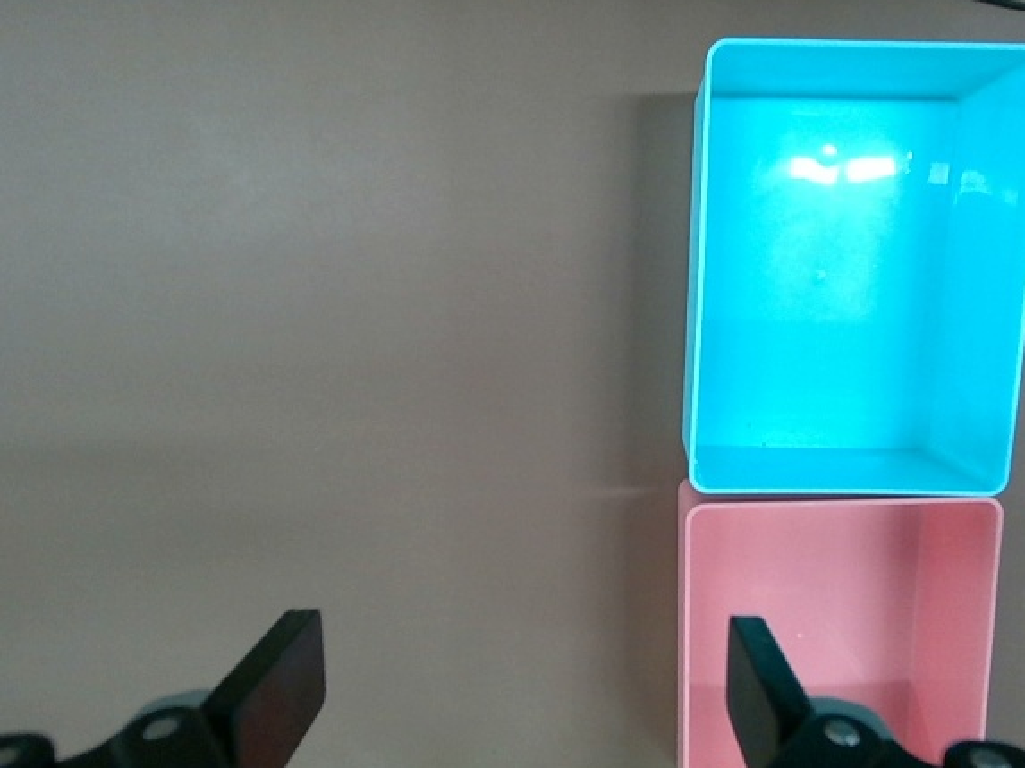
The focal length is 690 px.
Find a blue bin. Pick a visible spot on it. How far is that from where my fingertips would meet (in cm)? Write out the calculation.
Where the fingertips would meet: pixel (531, 631), depth ≈ 16.4 cm
Blue bin: pixel (868, 174), depth ≈ 58.1 cm
Forward = object depth - fingertip depth = 58.1 - 16.4 = 41.7 cm
Right of the fingertips ≈ 25.7 cm
Down from the fingertips ≈ -23.2 cm
Distance = sqrt(forward^2 + right^2 + down^2) = sqrt(41.7^2 + 25.7^2 + (-23.2)^2) = 54.2 cm
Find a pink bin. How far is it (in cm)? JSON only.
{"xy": [872, 589], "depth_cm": 63.4}
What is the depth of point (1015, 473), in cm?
61.7
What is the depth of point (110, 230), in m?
0.583
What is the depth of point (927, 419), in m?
0.613
